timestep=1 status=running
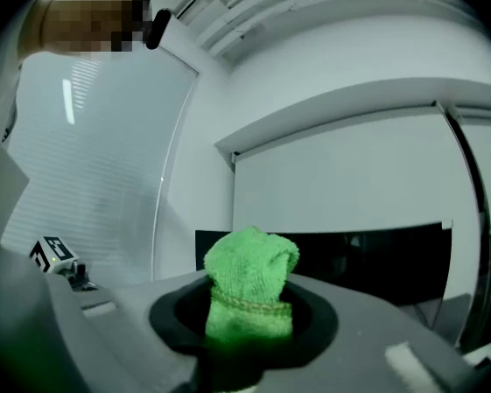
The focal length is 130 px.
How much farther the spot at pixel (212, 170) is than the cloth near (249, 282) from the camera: 760 mm.
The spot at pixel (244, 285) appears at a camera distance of 63 mm.
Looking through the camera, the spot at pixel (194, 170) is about 712 mm away.
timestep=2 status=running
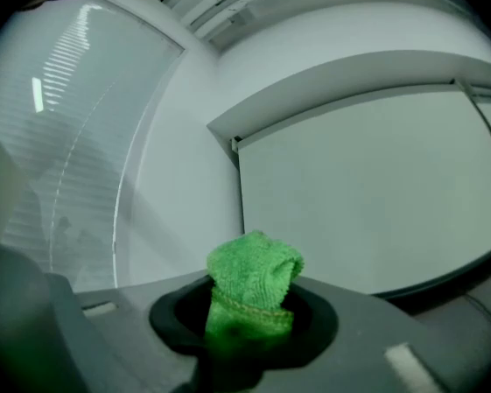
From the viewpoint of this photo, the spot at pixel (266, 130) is 580 mm away.
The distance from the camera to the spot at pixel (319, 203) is 396 mm.
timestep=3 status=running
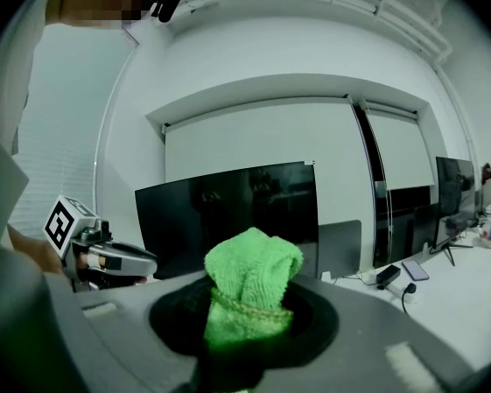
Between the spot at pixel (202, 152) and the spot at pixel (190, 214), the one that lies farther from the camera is the spot at pixel (202, 152).
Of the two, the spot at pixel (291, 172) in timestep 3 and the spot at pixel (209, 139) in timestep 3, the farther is the spot at pixel (209, 139) in timestep 3.
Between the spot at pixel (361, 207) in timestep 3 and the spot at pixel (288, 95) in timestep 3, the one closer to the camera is the spot at pixel (361, 207) in timestep 3.
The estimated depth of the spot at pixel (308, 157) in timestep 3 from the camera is 672 mm.
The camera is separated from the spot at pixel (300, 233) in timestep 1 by 231 mm.
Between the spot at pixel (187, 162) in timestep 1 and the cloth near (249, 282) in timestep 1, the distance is 738 mm.
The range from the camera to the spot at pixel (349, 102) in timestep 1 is 452 mm.
